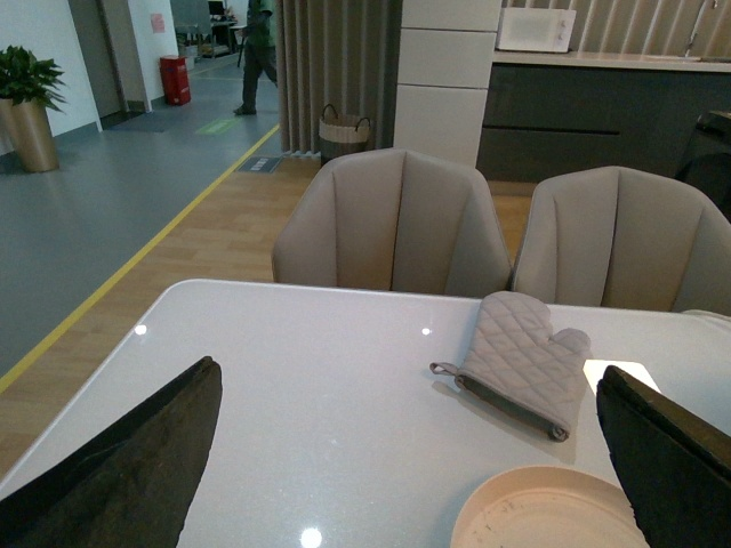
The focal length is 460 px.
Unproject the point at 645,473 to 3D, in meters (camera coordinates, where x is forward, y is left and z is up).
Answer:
(0.084, -0.052, -0.036)

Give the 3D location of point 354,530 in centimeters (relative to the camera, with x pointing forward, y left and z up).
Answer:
(41.7, 1.0, -23.0)

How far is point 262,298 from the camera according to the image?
0.772 metres

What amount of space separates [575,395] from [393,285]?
0.467 meters

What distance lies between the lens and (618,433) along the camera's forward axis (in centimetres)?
9.0

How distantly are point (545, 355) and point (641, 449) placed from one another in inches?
21.74

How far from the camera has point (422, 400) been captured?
22.18 inches

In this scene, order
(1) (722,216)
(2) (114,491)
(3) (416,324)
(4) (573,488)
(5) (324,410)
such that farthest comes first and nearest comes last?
(1) (722,216), (3) (416,324), (5) (324,410), (4) (573,488), (2) (114,491)

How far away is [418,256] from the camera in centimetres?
90.7

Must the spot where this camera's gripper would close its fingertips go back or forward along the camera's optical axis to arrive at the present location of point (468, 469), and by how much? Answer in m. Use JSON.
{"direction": "forward", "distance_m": 0.374}

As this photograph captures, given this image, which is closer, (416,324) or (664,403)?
(664,403)

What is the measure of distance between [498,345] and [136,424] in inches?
23.16

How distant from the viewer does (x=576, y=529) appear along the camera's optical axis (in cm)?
41.3

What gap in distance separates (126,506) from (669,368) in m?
0.726

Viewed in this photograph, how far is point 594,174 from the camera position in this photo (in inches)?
34.53

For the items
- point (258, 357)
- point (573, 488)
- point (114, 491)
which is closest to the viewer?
point (114, 491)

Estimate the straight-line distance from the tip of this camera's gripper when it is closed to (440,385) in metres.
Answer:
0.507

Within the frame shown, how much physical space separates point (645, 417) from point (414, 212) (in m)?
0.818

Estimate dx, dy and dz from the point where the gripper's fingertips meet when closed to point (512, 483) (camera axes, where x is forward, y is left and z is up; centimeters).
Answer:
(33.4, -13.3, -17.5)

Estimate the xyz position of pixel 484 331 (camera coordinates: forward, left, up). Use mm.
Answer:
(642, -169, -73)

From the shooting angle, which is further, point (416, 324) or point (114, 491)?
point (416, 324)

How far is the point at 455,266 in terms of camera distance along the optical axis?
89.2 cm

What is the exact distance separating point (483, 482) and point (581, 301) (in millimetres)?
578

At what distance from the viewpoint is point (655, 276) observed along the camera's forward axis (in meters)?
0.895

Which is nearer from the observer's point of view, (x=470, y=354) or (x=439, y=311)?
(x=470, y=354)

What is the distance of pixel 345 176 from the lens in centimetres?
86.7

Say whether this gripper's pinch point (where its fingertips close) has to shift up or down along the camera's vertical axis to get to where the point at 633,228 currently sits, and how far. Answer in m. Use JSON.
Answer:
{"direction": "up", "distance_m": 0.121}
